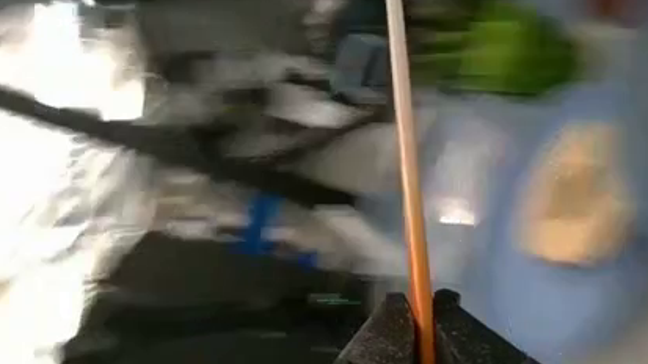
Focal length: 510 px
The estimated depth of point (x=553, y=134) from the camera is 34 cm.
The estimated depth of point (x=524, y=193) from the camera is 36 cm.
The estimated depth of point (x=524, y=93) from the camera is 39 cm.
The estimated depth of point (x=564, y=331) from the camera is 28 cm.
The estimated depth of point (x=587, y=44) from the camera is 36 cm.
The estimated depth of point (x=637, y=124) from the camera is 26 cm.
